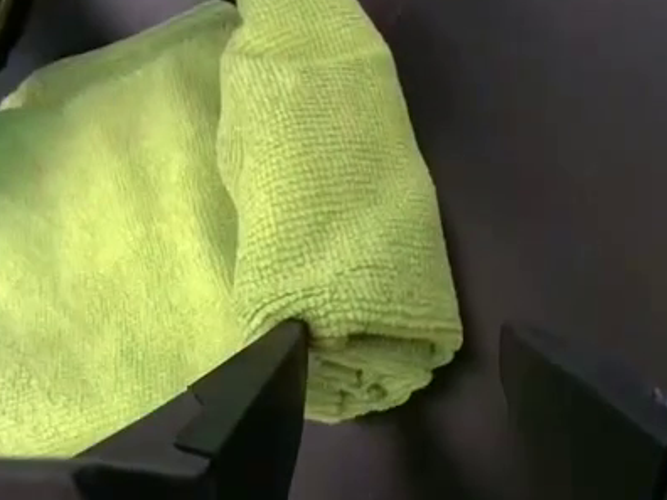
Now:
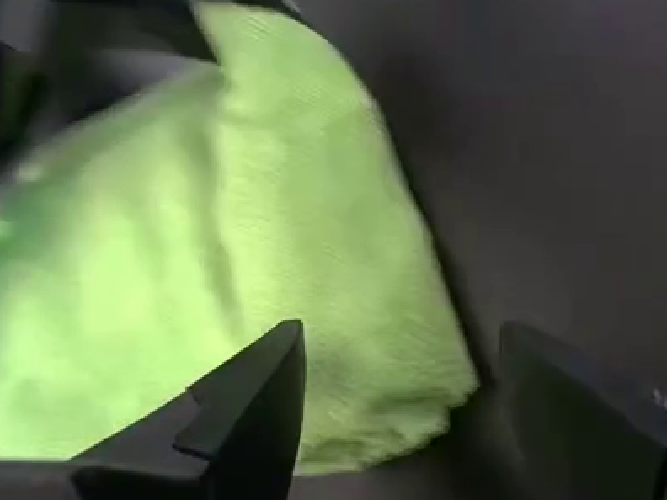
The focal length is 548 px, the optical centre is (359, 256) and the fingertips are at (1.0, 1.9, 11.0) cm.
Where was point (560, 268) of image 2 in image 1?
[553, 245]
